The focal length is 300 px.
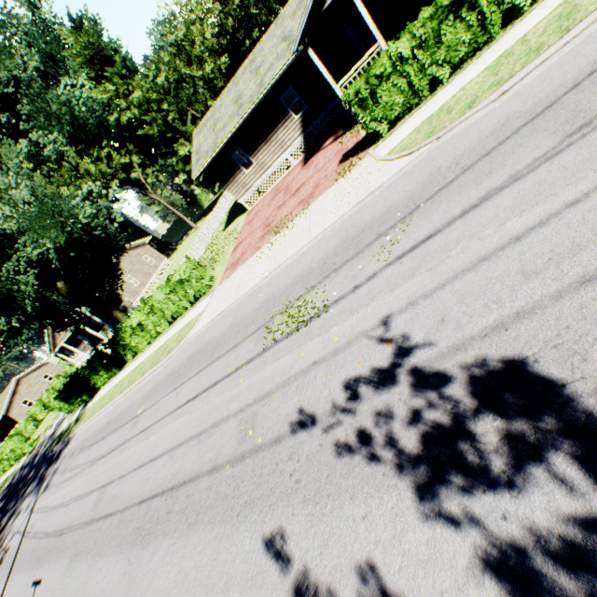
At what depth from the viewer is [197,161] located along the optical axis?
21562 mm

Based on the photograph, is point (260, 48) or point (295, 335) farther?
point (260, 48)

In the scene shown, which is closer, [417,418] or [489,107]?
[417,418]

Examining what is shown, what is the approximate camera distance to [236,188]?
74.2 ft

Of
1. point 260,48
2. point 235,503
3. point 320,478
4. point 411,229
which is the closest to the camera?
point 320,478

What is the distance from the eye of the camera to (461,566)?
286 cm

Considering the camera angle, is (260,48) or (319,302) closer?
(319,302)

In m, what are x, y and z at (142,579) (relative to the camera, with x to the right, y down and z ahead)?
(-3.20, 5.75, 6.11)

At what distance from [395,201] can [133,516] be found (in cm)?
1089

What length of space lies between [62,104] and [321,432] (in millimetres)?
47214

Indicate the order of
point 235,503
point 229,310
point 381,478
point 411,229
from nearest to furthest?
point 381,478 < point 235,503 < point 411,229 < point 229,310

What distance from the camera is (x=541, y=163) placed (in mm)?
5148

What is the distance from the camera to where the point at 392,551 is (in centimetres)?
333

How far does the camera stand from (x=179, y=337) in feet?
50.3

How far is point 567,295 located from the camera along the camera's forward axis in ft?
11.9

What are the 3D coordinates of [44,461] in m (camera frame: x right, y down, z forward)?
(-19.08, 12.22, 22.41)

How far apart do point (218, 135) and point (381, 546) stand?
22759 millimetres

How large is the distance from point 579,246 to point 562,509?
122 inches

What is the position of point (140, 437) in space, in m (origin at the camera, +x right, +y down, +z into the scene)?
(-5.84, 5.15, 11.02)

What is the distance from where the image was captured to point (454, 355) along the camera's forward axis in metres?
4.18

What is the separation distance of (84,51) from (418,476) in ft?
168

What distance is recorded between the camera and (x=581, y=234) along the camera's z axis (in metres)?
3.93

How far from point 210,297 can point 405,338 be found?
41.2 ft
